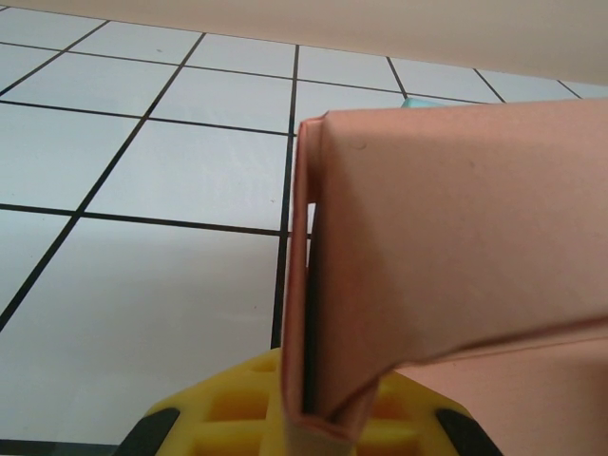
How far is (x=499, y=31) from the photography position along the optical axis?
16.65 inches

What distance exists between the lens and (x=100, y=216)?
0.591 ft

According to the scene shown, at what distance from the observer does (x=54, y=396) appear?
119 mm

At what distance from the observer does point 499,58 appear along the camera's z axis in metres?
0.43

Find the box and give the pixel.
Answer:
(446, 247)

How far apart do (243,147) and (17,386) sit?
0.17m

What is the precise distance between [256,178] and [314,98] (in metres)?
0.12

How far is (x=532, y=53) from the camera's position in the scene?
434 mm

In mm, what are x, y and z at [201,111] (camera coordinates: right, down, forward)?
(-72, -85, 269)

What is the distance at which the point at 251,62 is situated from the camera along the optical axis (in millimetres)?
352

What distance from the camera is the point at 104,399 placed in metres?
0.12

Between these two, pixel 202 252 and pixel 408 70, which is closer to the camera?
pixel 202 252

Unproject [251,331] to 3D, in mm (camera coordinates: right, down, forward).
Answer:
(-20, 39, 145)

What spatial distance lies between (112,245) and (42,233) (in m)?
0.03

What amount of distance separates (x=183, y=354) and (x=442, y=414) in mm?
99

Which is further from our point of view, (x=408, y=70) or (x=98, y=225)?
(x=408, y=70)

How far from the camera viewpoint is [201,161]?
223 mm

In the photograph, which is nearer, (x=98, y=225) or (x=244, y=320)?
(x=244, y=320)
